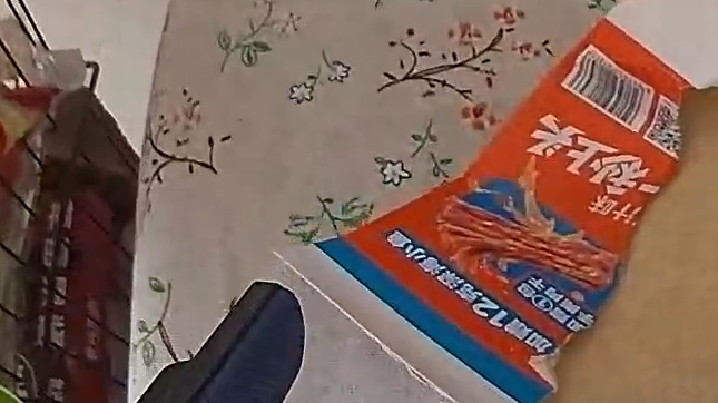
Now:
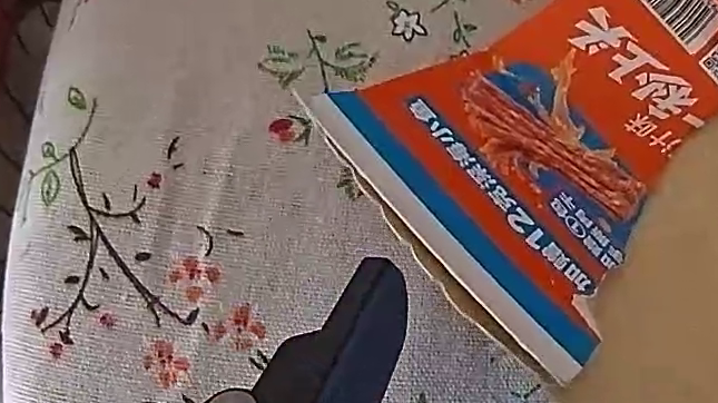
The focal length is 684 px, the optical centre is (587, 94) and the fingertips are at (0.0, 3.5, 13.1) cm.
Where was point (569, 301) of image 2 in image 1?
[525, 362]
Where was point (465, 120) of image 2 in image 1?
[438, 238]
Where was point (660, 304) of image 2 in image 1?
[640, 352]
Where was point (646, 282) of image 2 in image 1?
[624, 336]
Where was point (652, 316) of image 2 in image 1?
[631, 364]
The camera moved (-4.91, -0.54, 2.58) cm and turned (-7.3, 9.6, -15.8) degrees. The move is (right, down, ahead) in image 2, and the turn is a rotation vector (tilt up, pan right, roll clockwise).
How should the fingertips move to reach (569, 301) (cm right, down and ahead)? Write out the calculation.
Match in image 1: (525, 362)
Lens distortion: significant, but it mostly cancels in the depth
Corrected for the turn = (525, 362) rotated by (7.3, -9.6, 15.8) degrees = (353, 232)
Shift in x = 353 - 569 = -216 px
Pixels from centre = 353 - 587 = -234 px
Depth = (focal length × move right - pixels from centre × move ahead) / shift = (684 × (-4.91) - (-234) × 2.58) / (-216) = (-3358.44 - (-603.72)) / (-216) = -2754.72 / (-216) = 12.8 cm
Right of the camera = (x - centre x) × depth / focal length = (569 - 587) × 12.8 / 684 = -0.3 cm
Down from the camera = (y - centre y) × depth / focal length = (301 - 94) × 12.8 / 684 = 3.9 cm
Offset = (right, down, depth) - fingertips = (-0.3, 3.9, 12.8) - (0.0, 3.5, 13.1) = (-0.3, 0.4, -0.3) cm
Would the fingertips close on that exact spot? yes
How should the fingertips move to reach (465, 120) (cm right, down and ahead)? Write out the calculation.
Match in image 1: (438, 238)
Lens distortion: small
Corrected for the turn = (438, 238) rotated by (7.3, -9.6, 15.8) degrees = (293, 92)
Shift in x = 293 - 465 = -172 px
Pixels from centre = 293 - 587 = -294 px
Depth = (focal length × move right - pixels from centre × move ahead) / shift = (684 × (-4.91) - (-294) × 2.58) / (-172) = (-3358.44 - (-758.52)) / (-172) = -2599.92 / (-172) = 15.1 cm
Right of the camera = (x - centre x) × depth / focal length = (465 - 587) × 15.1 / 684 = -2.7 cm
Down from the camera = (y - centre y) × depth / focal length = (120 - 94) × 15.1 / 684 = 0.6 cm
Offset = (right, down, depth) - fingertips = (-2.7, 0.6, 15.1) - (0.0, 3.5, 13.1) = (-2.7, -2.9, 2.0) cm
Would the fingertips close on that exact spot? no
